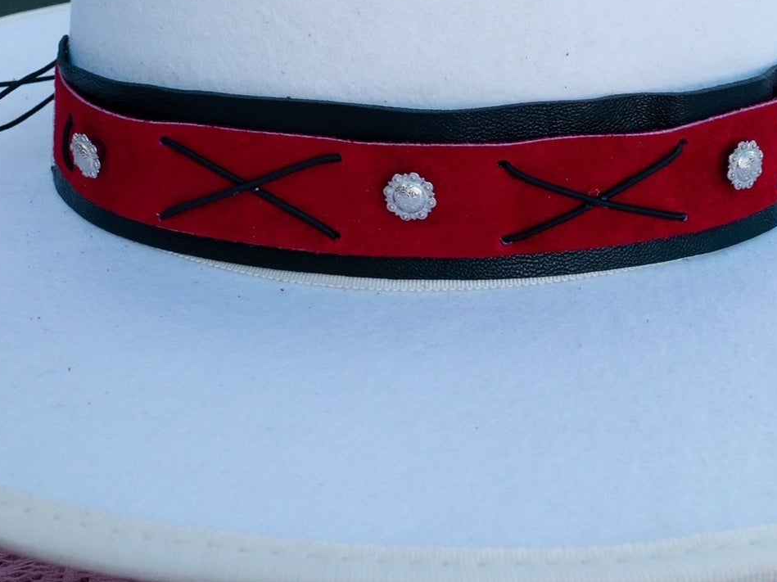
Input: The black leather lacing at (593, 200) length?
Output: 4.7 cm
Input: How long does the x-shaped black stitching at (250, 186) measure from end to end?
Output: 4.8 cm
